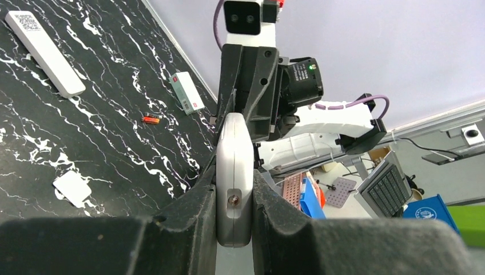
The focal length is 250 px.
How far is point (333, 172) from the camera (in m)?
3.25
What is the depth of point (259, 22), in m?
0.27
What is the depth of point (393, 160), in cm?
80.1
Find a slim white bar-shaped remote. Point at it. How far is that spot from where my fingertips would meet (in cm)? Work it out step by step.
Where the fingertips would meet: at (234, 169), depth ≈ 14.9 cm
Slim white bar-shaped remote: at (24, 24), depth ≈ 39.3 cm
Forward = object depth - fingertip depth = 39.3 - 14.9 = 24.4 cm
Right of the fingertips ≈ -34.1 cm
Down from the fingertips ≈ -20.3 cm
Total distance = sqrt(forward^2 + right^2 + down^2) = sqrt(24.4^2 + (-34.1)^2 + (-20.3)^2) = 46.6 cm
